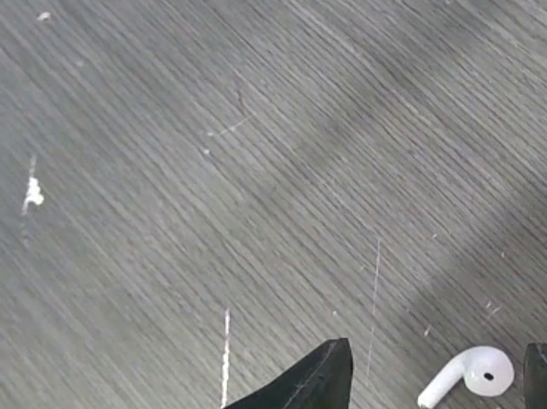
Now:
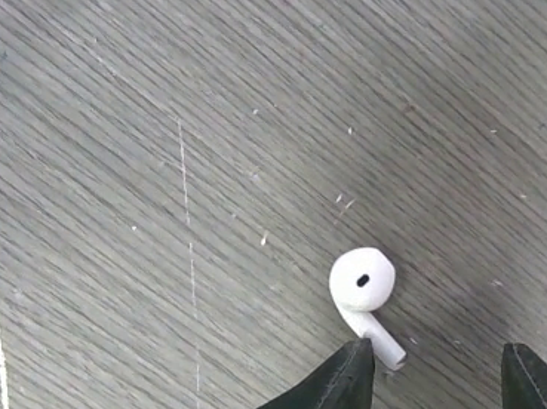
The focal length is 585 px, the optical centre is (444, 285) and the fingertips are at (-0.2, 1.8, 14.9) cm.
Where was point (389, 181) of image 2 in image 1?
[528, 295]
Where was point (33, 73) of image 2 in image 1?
[290, 200]
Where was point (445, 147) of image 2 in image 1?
out of view
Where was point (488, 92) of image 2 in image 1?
out of view
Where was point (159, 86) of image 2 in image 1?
[369, 214]
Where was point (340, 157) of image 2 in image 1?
[492, 274]
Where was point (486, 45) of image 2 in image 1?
out of view
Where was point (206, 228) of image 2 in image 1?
[386, 318]
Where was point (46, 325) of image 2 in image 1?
[259, 377]
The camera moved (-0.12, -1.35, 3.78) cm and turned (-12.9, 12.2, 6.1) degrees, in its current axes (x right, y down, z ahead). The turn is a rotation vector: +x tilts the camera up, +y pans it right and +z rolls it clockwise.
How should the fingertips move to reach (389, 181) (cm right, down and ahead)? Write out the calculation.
Match in image 1: (528, 295)
Lens distortion: small
Without the rotation = (528, 295) rotated by (12.9, -12.2, -6.1) degrees = (396, 159)
Parallax in y = 159 − 181 = -22 px
Pixels from centre = 159 − 285 = -126 px
Depth = (focal length × move down − pixels from centre × move ahead) ÷ parallax = (585 × (-1.35) − (-126) × 3.78) ÷ (-22) = (-789.75 − (-476.28)) ÷ (-22) = -313.47 ÷ (-22) = 14.2 cm
Right of the camera = (x − centre x) × depth ÷ focal length = (389 − 444) × 14.2 ÷ 585 = -1.3 cm
Down from the camera = (y − centre y) × depth ÷ focal length = (181 − 285) × 14.2 ÷ 585 = -2.5 cm
Offset = (right, down, depth) − fingertips = (-1.3, -2.5, 14.2) − (-0.2, 1.8, 14.9) = (-1.1, -4.3, -0.7) cm
Between the fingers? no
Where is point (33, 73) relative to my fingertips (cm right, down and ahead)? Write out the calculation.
Match in image 1: (290, 200)
Lens distortion: small
Without the rotation = (290, 200) rotated by (12.9, -12.2, -6.1) degrees = (114, 71)
Parallax in x = 114 − 33 = 81 px
Pixels from centre = 114 − 444 = -330 px
Depth = (focal length × move right − pixels from centre × move ahead) ÷ parallax = (585 × (-0.12) − (-330) × 3.78) ÷ 81 = (-70.2 − (-1247.4)) ÷ 81 = 1177.2 ÷ 81 = 14.5 cm
Right of the camera ≈ -10.3 cm
Down from the camera ≈ -5.4 cm
Offset = (right, down, depth) − fingertips = (-10.3, -5.4, 14.5) − (-0.2, 1.8, 14.9) = (-10.1, -7.2, -0.4) cm
Between the fingers? no
